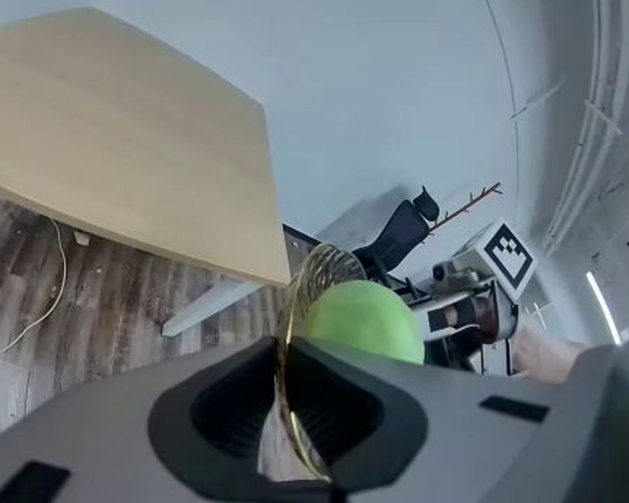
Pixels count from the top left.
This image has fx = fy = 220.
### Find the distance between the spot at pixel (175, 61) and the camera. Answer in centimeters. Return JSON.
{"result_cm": 55.1}

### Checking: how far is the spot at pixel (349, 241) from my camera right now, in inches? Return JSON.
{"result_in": 90.4}

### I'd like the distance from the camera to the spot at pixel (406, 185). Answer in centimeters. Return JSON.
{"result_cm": 176.9}

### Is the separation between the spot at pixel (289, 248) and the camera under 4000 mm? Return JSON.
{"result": true}

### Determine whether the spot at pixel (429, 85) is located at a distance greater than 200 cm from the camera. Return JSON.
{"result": false}

